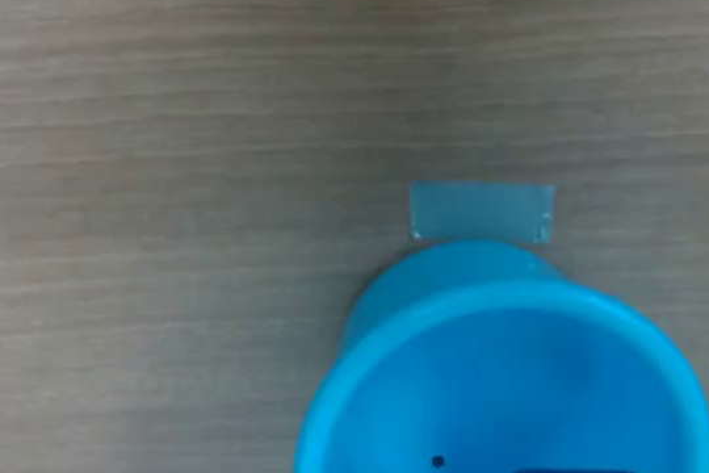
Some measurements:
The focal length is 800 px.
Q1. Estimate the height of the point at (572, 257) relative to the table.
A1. 0.0 cm.

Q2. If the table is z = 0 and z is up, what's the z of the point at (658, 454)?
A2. 5.8 cm.

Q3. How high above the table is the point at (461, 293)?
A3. 7.7 cm.

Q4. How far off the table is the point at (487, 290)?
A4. 7.7 cm.

